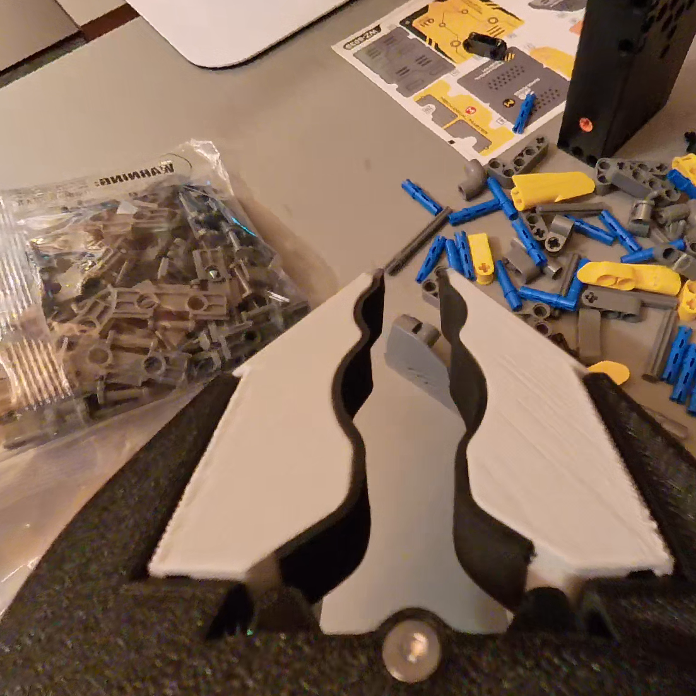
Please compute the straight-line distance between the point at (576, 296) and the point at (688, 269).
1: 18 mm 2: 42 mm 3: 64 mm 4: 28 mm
2
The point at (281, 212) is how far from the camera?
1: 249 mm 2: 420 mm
1
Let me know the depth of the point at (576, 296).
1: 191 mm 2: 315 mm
1
